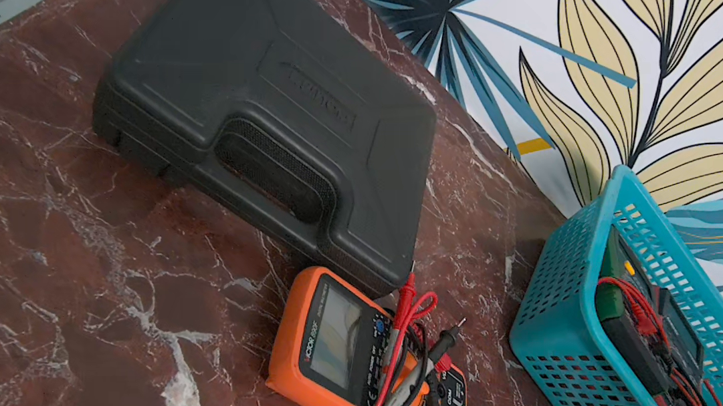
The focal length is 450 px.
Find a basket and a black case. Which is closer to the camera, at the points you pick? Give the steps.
Basket: pixel (569, 357), depth ≈ 39.3 cm
Black case: pixel (248, 99), depth ≈ 29.2 cm
Comparison: 29.2 < 39.3
Closer: black case
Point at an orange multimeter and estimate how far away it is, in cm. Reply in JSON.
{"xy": [328, 363], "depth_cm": 27.8}
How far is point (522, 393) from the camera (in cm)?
43.6
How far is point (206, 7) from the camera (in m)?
0.301
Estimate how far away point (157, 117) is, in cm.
25.9
